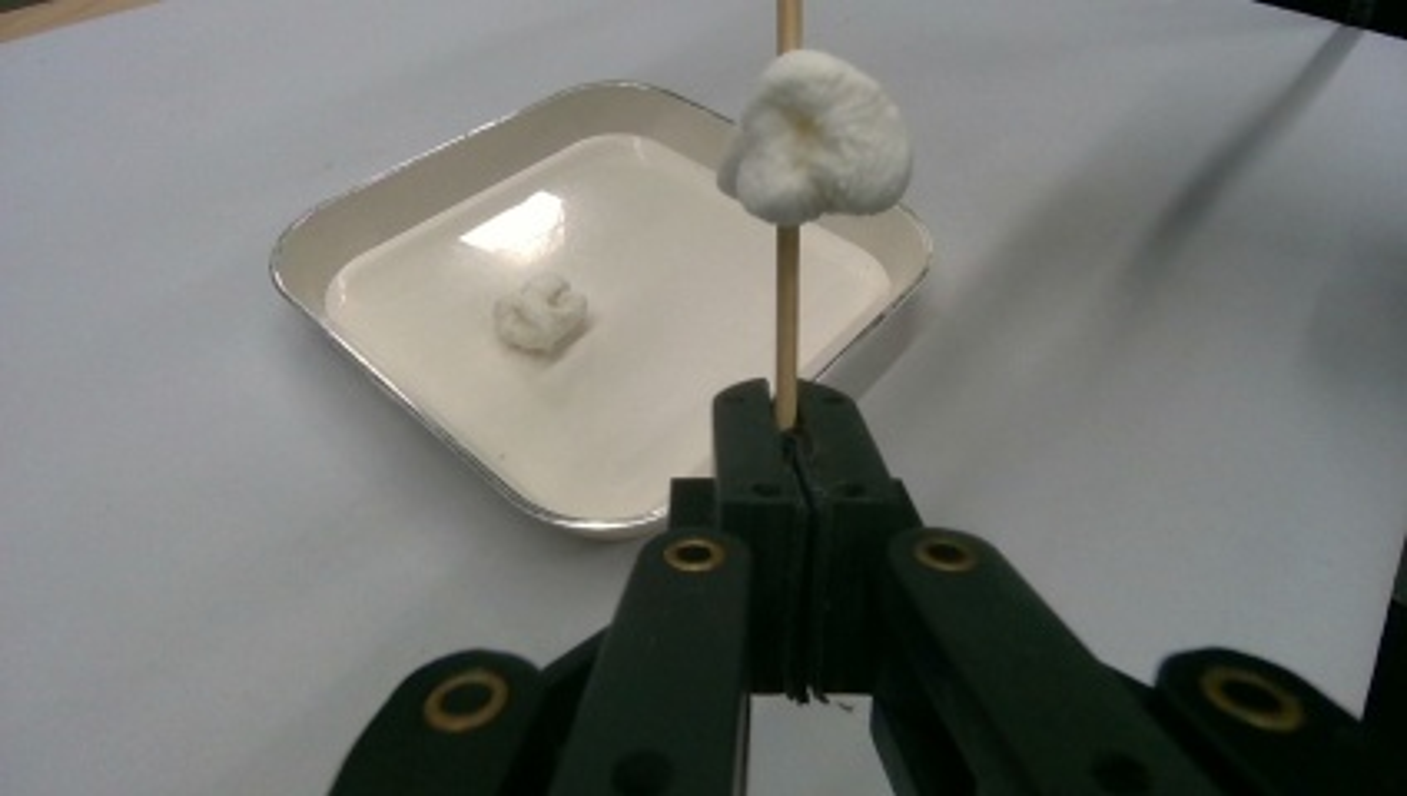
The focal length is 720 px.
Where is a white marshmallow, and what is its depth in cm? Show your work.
Pixel: (817, 157)
Endpoints: (788, 223), (862, 74)
Span in the image = √((862 − 788)² + (223 − 74)²) = 166 px
Actual span ≈ 1.9 cm
Distance from the camera = focal length × actual span ÷ span in the image = 720 × 1.9 ÷ 166 = 8.2 cm
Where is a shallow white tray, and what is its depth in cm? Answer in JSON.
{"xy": [572, 194], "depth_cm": 25.0}
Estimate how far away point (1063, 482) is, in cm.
18.3
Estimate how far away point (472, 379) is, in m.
0.194
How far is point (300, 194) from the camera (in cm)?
24.7
